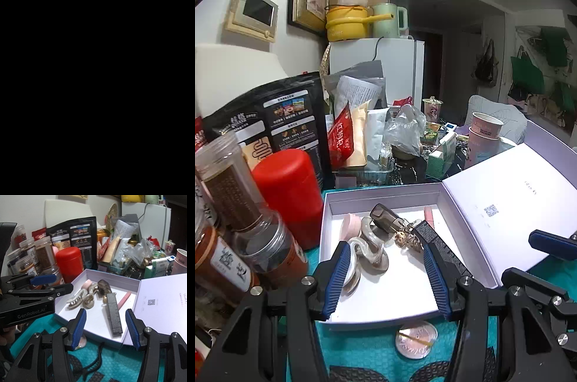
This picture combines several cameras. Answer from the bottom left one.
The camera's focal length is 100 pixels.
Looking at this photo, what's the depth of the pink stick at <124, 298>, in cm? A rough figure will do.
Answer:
The depth is 32 cm.
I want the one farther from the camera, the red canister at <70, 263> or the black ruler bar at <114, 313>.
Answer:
Looks like the red canister.
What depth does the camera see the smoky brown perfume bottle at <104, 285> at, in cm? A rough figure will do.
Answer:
Close to 32 cm.
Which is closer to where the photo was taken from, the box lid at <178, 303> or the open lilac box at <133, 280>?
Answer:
The box lid is closer to the camera.
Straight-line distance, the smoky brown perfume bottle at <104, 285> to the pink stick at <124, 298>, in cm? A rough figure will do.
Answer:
Approximately 8 cm.
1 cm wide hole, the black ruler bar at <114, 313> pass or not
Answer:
no
